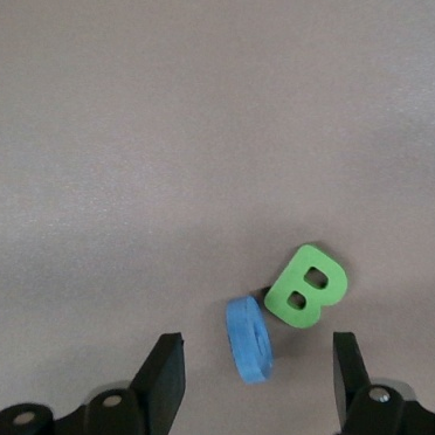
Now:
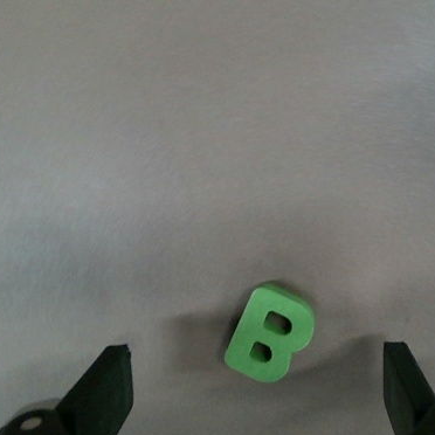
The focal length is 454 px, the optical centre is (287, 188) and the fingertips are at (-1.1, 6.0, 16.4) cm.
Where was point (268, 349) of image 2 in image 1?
[303, 299]
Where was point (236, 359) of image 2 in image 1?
[274, 303]
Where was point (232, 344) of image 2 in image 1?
[272, 291]
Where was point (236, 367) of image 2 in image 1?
[273, 311]
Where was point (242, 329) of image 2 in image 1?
[284, 278]
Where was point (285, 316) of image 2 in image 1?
[324, 273]
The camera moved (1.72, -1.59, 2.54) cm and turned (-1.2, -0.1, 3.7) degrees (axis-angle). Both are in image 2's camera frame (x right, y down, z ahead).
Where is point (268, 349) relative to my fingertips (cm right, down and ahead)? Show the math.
In image 1: (303, 299)
Lens distortion: small
With the camera's turn undone = (303, 299) rotated by (1.2, 0.1, -3.7) degrees = (311, 288)
Disparity in y = 288 - 349 = -61 px
Pixels from centre = 288 - 188 = 100 px
Depth = (focal length * move down - pixels from centre * move ahead) / disparity = (454 * (-1.59) - 100 * 2.54) / (-61) = (-721.86 - 254) / (-61) = -975.86 / (-61) = 16.0 cm
Right of the camera = (x - centre x) * depth / focal length = (268 - 287) * 16.0 / 454 = -0.7 cm
Down from the camera = (y - centre y) * depth / focal length = (349 - 188) * 16.0 / 454 = 5.7 cm
From the fingertips = (right, down, depth) - fingertips = (-0.7, 5.7, 16.0) - (-1.1, 6.0, 16.4) = (0.4, -0.3, -0.4) cm
Between the fingers? yes
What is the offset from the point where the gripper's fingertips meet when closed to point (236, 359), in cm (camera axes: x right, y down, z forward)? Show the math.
In image 1: (274, 303)
Lens distortion: small
With the camera's turn undone = (274, 303) rotated by (1.2, 0.1, -3.7) degrees = (282, 294)
Disparity in y = 294 - 359 = -65 px
Pixels from centre = 294 - 188 = 106 px
Depth = (focal length * move down - pixels from centre * move ahead) / disparity = (454 * (-1.59) - 106 * 2.54) / (-65) = (-721.86 - 269.24) / (-65) = -991.1 / (-65) = 15.2 cm
Right of the camera = (x - centre x) * depth / focal length = (236 - 287) * 15.2 / 454 = -1.7 cm
Down from the camera = (y - centre y) * depth / focal length = (359 - 188) * 15.2 / 454 = 5.7 cm
From the fingertips = (right, down, depth) - fingertips = (-1.7, 5.7, 15.2) - (-1.1, 6.0, 16.4) = (-0.6, -0.3, -1.2) cm
Between the fingers? yes
